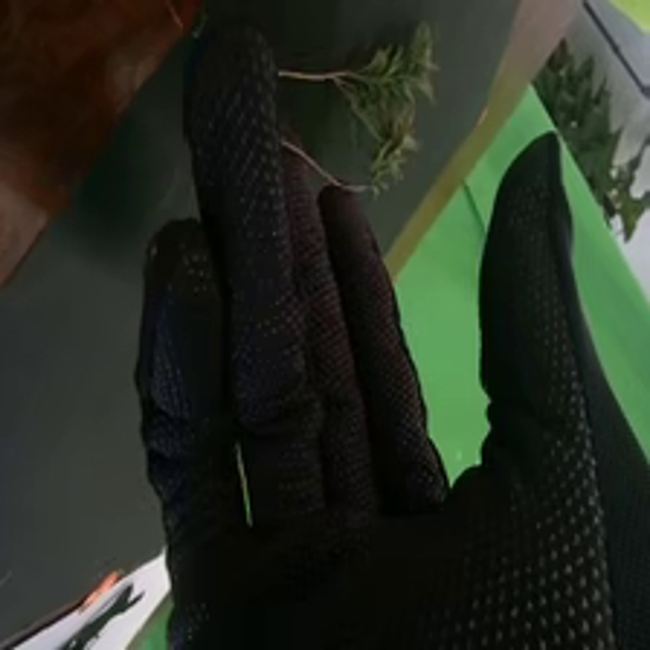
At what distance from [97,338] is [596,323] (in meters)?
1.435

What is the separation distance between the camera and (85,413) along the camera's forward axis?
134mm

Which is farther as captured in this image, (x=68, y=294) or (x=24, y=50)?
(x=68, y=294)

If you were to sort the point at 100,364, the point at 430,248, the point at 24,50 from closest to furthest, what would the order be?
1. the point at 24,50
2. the point at 100,364
3. the point at 430,248

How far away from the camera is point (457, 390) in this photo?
1175mm

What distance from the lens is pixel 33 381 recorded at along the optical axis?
0.107 metres

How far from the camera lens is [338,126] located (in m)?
0.163

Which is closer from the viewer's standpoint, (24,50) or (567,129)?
(24,50)

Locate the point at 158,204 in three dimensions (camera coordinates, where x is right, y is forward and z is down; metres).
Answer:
(-0.056, 0.108, -0.022)

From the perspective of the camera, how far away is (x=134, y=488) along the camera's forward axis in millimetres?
205

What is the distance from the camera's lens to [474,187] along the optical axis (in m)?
1.197

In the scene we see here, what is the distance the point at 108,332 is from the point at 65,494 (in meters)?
0.070

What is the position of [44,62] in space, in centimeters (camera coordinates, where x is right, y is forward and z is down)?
(-5.9, 6.8, -3.1)

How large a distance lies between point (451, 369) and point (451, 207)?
1.146 ft

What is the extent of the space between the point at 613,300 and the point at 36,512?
1533 mm

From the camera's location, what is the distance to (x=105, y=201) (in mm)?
94

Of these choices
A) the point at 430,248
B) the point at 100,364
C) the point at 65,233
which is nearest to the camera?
the point at 65,233

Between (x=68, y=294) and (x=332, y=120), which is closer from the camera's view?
(x=68, y=294)

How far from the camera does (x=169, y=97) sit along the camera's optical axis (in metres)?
0.092

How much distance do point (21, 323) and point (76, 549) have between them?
134 mm

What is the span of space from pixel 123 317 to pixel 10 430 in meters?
0.040

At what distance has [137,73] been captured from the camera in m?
0.082

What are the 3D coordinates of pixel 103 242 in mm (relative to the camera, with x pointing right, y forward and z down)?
(-69, 100, -14)
